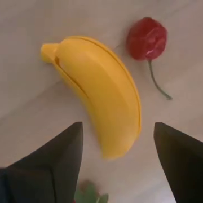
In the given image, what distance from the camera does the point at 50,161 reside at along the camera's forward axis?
63 millimetres

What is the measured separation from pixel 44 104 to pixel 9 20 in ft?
0.185

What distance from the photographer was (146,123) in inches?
6.19

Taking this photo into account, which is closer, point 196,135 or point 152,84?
point 152,84

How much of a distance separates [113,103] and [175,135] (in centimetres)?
3.7

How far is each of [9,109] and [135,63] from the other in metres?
0.094

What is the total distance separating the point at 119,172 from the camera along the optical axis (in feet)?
0.563

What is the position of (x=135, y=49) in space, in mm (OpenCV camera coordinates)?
(22, -33, 118)

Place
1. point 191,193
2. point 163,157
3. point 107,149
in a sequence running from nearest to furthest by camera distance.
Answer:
point 191,193 → point 163,157 → point 107,149

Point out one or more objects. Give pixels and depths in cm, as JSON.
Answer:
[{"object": "banana", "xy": [99, 95], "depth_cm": 10.3}]

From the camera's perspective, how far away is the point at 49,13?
0.108 metres

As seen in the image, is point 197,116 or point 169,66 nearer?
point 169,66

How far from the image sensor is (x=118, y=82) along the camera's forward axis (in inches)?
3.98

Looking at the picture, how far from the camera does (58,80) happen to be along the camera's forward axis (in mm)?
124

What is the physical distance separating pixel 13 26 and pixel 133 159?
14.2 cm

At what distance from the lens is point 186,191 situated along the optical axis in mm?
74

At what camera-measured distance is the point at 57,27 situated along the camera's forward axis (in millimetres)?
112

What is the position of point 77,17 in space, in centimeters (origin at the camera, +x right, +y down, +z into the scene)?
(-1.5, -5.2, 11.2)
